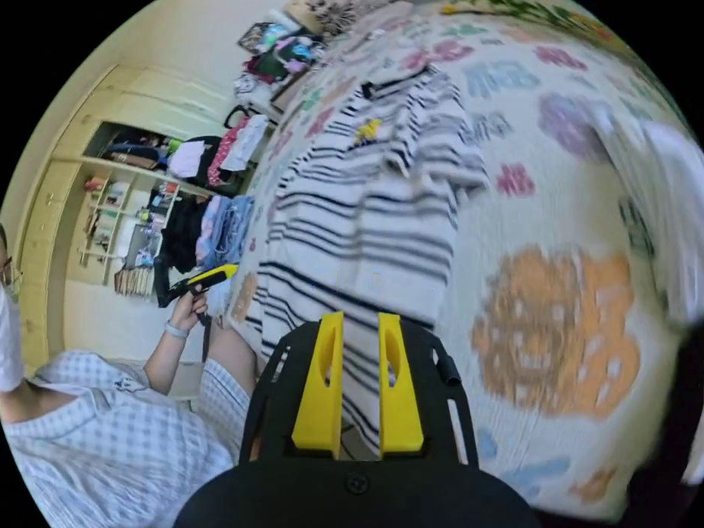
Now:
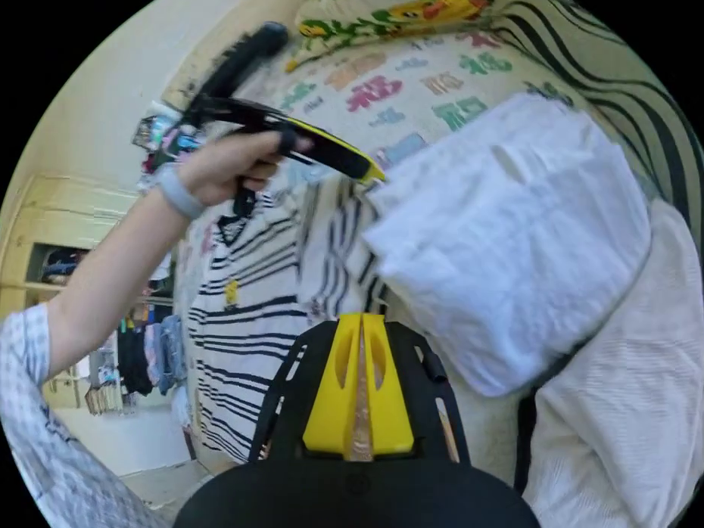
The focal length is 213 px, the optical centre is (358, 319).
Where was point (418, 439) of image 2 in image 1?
on the gripper
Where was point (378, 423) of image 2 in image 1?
moved
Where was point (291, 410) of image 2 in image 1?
on the gripper
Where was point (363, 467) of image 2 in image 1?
on the gripper
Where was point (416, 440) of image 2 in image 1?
on the gripper
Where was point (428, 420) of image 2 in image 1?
on the gripper
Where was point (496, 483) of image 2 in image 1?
on the gripper
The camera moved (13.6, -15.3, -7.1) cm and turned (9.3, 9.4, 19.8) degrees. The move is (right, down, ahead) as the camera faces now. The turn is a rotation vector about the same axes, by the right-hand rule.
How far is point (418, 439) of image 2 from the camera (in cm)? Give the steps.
Same point in image 1: it moves with the camera, so can't triangulate
Depth by eye ≈ 6.0 cm
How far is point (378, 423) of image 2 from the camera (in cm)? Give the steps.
Same point in image 1: it moved, so can't triangulate
Depth by eye ≈ 6.4 cm
